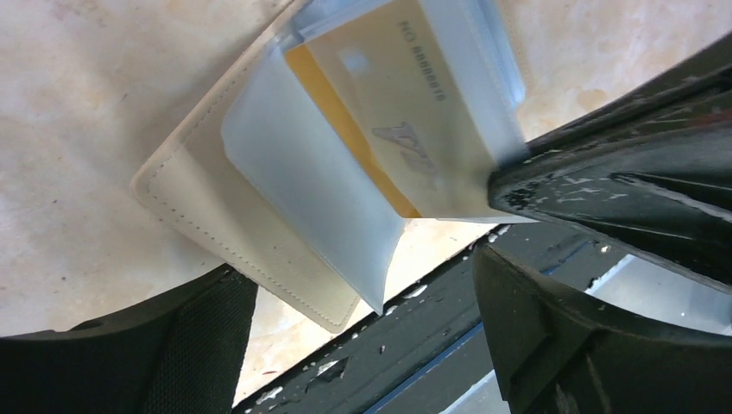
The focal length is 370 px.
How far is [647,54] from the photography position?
0.234 meters

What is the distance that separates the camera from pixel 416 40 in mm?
94

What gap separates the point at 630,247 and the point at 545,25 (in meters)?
0.124

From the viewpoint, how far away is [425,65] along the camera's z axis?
9.9 centimetres

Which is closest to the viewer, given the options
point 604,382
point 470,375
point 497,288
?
point 604,382

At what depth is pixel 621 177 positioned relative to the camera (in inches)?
4.05

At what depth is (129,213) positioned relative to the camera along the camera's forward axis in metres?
0.126

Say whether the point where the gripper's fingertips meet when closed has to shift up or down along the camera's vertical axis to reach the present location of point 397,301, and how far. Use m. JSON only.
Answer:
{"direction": "down", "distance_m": 0.033}

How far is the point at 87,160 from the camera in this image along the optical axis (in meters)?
0.115

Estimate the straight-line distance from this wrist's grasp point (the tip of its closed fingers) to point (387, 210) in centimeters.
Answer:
2.1

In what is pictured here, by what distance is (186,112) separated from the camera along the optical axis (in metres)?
0.123

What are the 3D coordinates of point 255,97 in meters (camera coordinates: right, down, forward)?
(-0.035, -0.033, 0.112)

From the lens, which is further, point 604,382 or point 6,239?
point 6,239

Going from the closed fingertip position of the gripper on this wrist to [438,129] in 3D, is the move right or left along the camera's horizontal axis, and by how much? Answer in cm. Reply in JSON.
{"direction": "right", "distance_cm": 2.0}

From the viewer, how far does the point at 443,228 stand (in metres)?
0.204

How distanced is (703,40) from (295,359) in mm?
341

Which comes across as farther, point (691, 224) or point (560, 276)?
point (560, 276)

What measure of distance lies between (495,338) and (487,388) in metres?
0.198

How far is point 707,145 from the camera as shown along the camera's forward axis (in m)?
0.088

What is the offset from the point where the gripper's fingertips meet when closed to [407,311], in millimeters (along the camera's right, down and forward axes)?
(20, 41, 65)

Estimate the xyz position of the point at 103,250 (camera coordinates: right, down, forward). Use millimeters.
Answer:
(-92, 15, 126)

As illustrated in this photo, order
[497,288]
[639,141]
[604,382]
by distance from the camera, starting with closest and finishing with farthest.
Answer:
[604,382], [639,141], [497,288]

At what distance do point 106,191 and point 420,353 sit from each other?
0.190m

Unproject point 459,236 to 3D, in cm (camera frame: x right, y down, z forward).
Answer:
(5.0, 1.7, 21.4)
